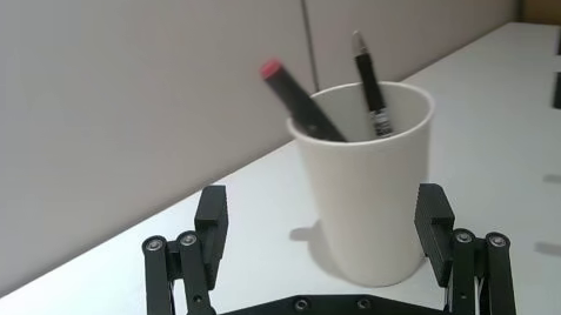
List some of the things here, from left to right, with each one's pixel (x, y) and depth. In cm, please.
- black marker: [305, 112], 28.6 cm
- white cup: [365, 187], 25.5 cm
- black pen: [376, 107], 30.6 cm

